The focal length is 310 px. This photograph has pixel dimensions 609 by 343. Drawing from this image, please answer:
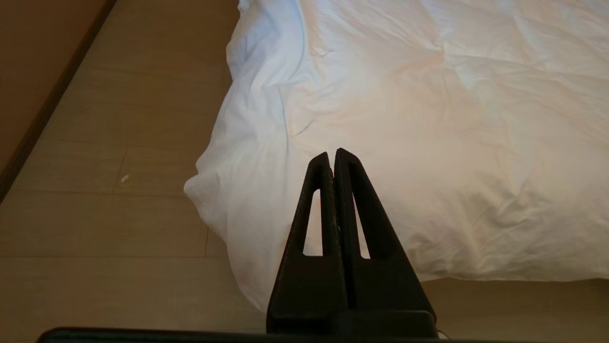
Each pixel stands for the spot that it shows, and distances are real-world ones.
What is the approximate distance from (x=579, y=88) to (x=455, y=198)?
1.811 feet

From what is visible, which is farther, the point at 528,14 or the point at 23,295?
the point at 528,14

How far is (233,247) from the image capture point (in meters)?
0.541

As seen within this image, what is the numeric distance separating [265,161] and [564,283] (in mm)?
1277

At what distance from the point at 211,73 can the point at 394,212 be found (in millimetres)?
1153

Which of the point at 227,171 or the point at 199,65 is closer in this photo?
the point at 227,171

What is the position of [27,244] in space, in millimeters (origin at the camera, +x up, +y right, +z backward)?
(-177, -724, -801)

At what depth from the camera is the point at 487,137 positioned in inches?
20.97

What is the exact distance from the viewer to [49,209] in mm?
862

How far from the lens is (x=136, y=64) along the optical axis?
50.19 inches

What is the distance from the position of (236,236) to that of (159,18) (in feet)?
4.676

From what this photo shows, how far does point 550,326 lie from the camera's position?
3.374ft

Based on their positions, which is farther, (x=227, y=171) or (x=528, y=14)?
(x=528, y=14)

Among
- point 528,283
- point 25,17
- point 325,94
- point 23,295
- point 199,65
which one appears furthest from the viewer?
point 199,65

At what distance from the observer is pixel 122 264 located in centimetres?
82.7

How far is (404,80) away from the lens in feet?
1.829

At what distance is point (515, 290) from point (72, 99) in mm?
1704

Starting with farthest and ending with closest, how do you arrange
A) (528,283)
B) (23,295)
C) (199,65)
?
(199,65)
(528,283)
(23,295)

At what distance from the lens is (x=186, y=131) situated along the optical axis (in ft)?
3.725

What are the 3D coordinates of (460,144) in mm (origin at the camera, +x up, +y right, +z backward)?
(53, 257, -507)

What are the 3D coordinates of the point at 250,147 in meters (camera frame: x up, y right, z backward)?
(0.048, -0.090, -0.517)

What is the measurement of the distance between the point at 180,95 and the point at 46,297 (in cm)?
79.4

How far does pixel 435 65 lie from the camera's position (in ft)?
2.089
